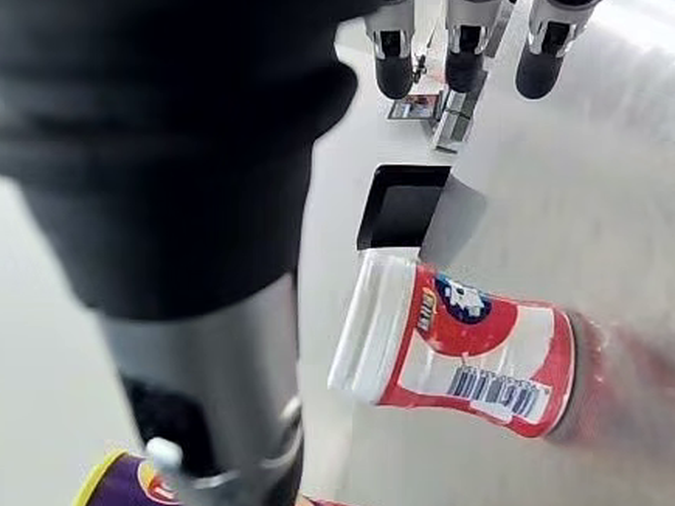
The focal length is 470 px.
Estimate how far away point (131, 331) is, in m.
0.07
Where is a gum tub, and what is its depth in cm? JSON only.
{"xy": [463, 354], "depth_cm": 20.6}
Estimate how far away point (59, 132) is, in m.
0.05
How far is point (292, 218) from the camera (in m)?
0.07
